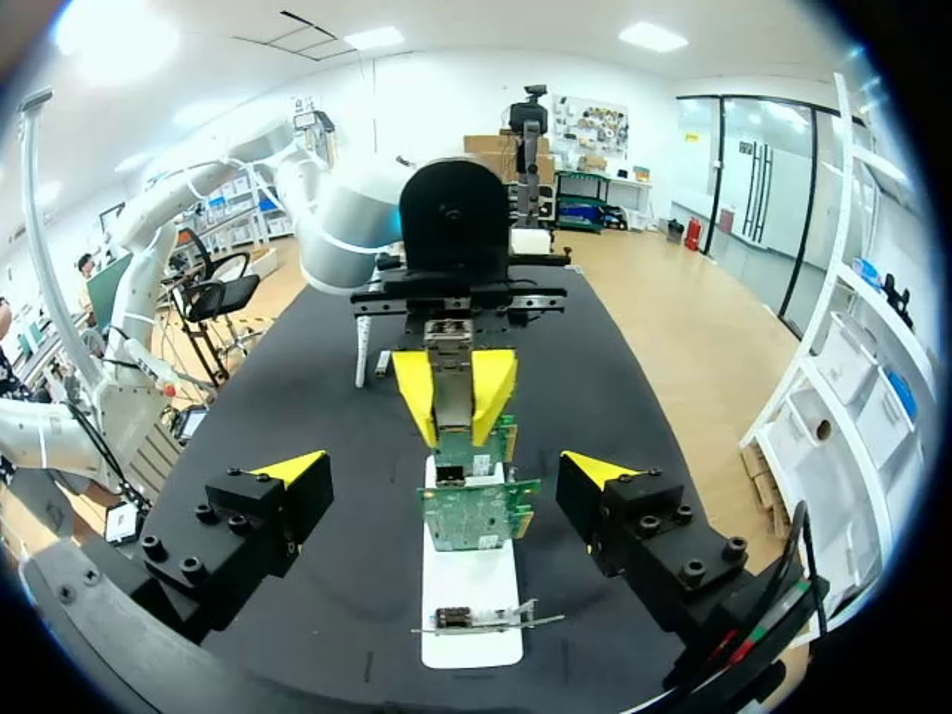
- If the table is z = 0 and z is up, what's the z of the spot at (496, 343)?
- Approximately 18.8 centimetres.
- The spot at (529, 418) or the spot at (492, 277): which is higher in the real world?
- The spot at (492, 277).
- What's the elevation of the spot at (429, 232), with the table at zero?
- Approximately 24.1 centimetres.
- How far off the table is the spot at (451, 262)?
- Approximately 21.9 centimetres.
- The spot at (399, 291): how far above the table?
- Approximately 20.9 centimetres.
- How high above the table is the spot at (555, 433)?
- Approximately 0.0 centimetres.
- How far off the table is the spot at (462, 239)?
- Approximately 23.5 centimetres.
